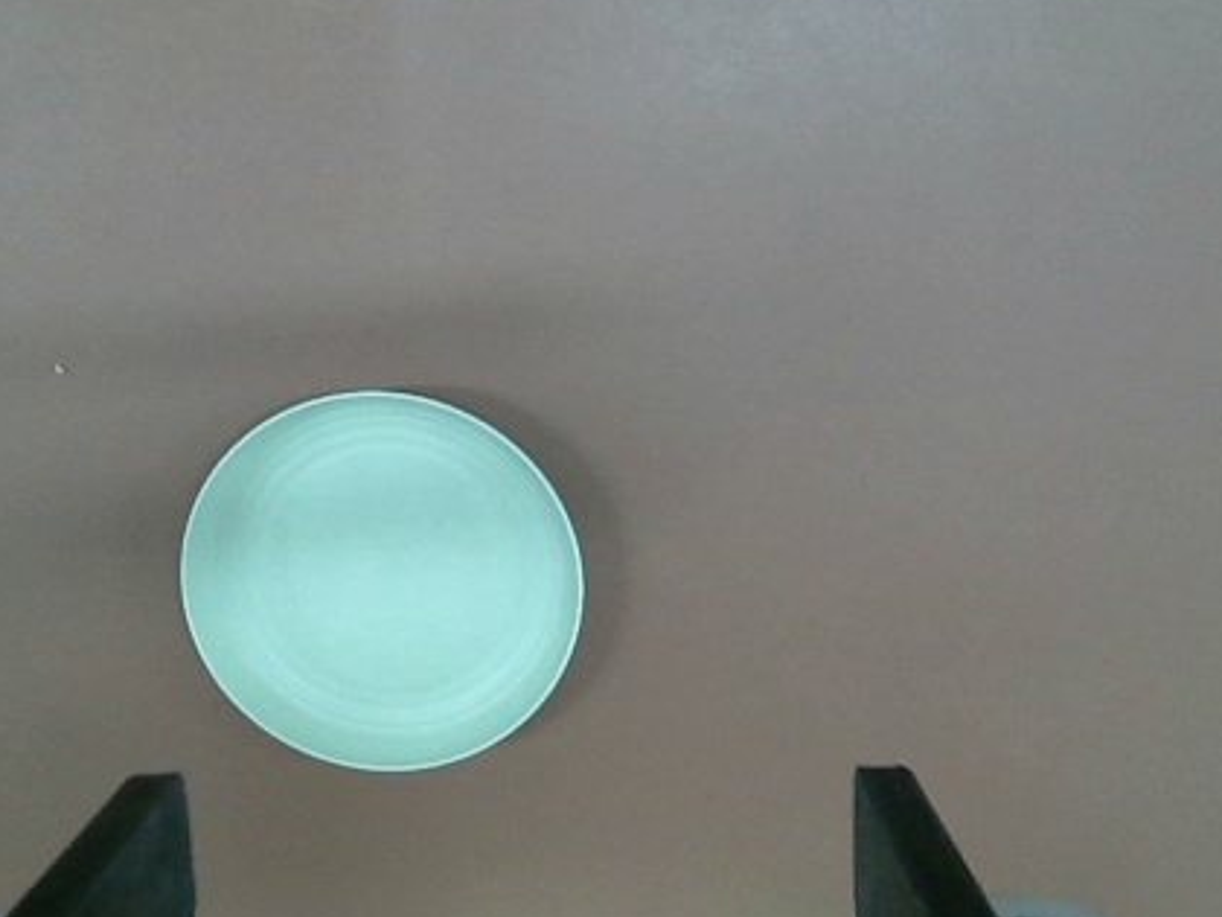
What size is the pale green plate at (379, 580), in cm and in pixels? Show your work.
Actual span ~ 22.5 cm
Edge pixels: (181, 582), (583, 582)
Span in the image = 583 - 181 = 402 px
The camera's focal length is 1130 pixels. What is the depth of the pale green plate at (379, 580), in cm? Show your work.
Distance = focal length * actual span / span in the image = 1130 * 22.5 / 402 = 63.2 cm
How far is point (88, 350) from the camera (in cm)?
62.3
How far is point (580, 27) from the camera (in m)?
0.583
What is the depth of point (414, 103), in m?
0.593
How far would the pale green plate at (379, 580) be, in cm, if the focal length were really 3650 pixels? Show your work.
Distance = focal length * actual span / span in the image = 3650 * 22.5 / 402 = 204.3 cm
